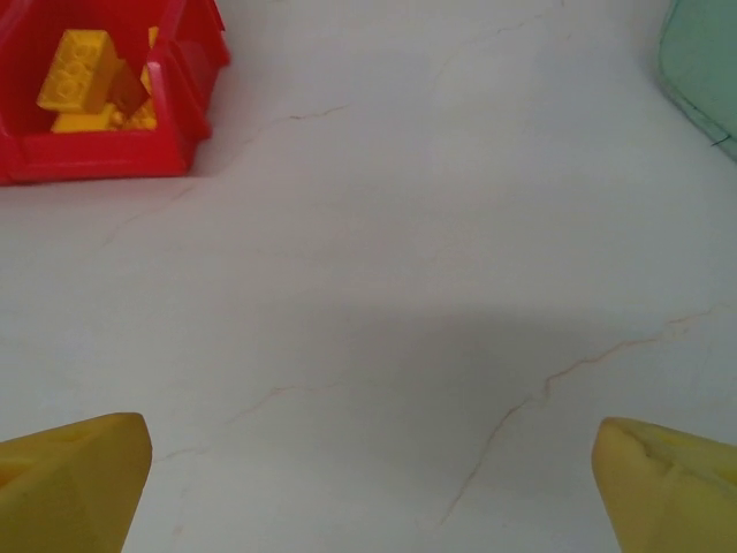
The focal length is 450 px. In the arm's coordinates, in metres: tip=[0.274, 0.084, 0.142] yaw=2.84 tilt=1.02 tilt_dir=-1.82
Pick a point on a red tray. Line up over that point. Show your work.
Red tray: pixel (188, 54)
Spot straight below the gripper: (394, 501)
Error right in the picture ≈ -0.136 m
Error up in the picture ≈ 0.274 m
Picture right, in the arm's axes = (cos(yaw), sin(yaw)) = (cos(2.84), sin(2.84)) = (-0.955, 0.297)
Picture up, in the arm's axes = (-sin(yaw), cos(yaw)) = (-0.297, -0.955)
Move = error right × picture right + error up × picture up = -0.136 × (-0.955, 0.297) + 0.274 × (-0.297, -0.955) = (0.049, -0.302) m
Goal = tip + move = (0.274, 0.084) + (0.049, -0.302) = (0.323, -0.218) m
Length of the move = √(0.049² + (-0.302)²) = 0.306 m
Lined up to begin with (within 0.02 m)? 0.306 ≥ 0.02, so no
